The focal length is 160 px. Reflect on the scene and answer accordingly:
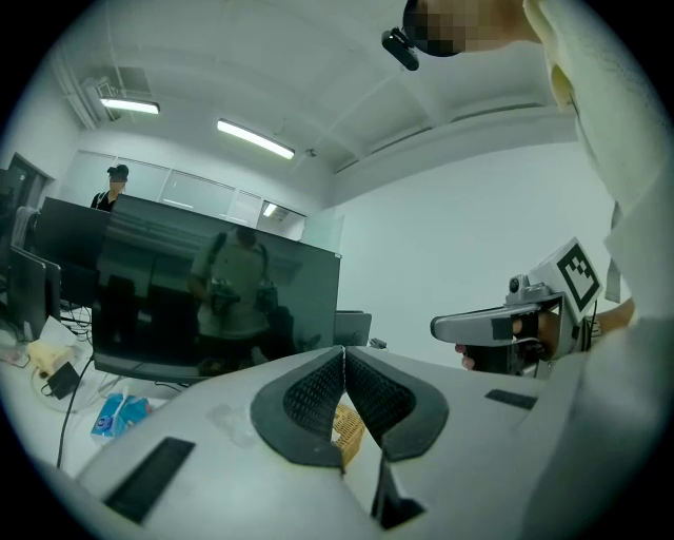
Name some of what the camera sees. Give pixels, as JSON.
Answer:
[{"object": "wicker box", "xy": [347, 427]}]

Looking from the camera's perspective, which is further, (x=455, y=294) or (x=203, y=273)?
(x=455, y=294)

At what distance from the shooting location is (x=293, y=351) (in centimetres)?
38.4

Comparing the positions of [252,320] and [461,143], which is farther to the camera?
[461,143]

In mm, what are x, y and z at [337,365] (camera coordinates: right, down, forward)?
(-1, 64, 96)

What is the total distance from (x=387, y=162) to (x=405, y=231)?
1410mm

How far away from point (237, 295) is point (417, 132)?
2850 millimetres

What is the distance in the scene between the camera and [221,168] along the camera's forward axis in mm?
2024

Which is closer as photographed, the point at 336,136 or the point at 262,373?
the point at 262,373

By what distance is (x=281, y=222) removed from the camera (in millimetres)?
2962

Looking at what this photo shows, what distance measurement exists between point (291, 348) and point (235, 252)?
27.4 cm

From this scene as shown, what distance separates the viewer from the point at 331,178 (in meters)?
3.343

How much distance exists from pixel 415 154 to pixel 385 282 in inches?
72.63

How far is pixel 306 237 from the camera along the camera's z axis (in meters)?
2.939

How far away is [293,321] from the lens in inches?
15.46

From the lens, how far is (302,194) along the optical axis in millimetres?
2983

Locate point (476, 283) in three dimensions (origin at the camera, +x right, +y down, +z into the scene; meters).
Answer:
(1.106, 0.115, 1.045)

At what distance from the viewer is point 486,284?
0.985m
